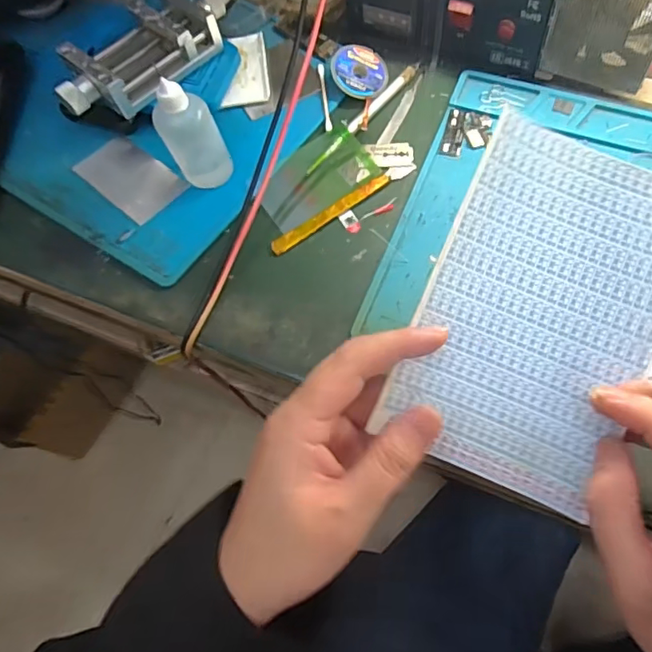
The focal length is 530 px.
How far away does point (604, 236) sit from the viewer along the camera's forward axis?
0.236 m

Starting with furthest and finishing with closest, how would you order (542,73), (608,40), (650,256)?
(542,73), (608,40), (650,256)

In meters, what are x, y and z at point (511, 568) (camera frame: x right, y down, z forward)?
(0.151, 0.192, 0.417)

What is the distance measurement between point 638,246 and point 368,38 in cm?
30.4

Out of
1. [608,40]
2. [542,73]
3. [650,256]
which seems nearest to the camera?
[650,256]

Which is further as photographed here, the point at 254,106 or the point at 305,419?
the point at 254,106

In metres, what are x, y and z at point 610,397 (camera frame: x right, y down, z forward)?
(0.119, 0.030, 0.206)

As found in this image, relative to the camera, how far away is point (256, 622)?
245 mm

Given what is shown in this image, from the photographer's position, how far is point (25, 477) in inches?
44.16

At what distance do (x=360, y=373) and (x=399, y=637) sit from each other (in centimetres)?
29.2

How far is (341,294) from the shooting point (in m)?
0.349

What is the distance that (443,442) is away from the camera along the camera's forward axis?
0.259 metres

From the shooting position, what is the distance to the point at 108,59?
0.401 meters

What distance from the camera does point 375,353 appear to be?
237 millimetres

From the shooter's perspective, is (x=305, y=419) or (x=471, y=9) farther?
(x=471, y=9)

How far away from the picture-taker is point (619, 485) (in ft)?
0.716

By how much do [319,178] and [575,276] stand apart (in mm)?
210

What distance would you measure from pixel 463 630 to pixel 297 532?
0.261 metres

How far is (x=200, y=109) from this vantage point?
34.9 centimetres

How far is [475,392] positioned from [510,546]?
23.4 cm

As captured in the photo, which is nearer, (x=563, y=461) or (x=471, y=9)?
(x=563, y=461)

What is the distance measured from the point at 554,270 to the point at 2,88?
1.503ft

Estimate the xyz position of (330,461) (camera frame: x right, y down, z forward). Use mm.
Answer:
(4, 60, 245)
